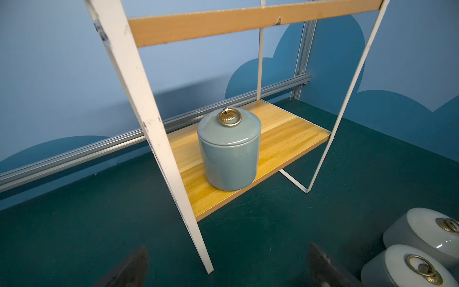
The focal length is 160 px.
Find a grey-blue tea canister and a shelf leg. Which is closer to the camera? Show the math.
Grey-blue tea canister: pixel (230, 128), depth ≈ 16.5 cm
Shelf leg: pixel (106, 10), depth ≈ 6.9 cm
Compare the depths: 6.9 < 16.5
Closer to the camera: shelf leg
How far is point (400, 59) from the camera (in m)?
0.494
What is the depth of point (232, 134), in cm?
16.2
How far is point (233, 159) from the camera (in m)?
0.169
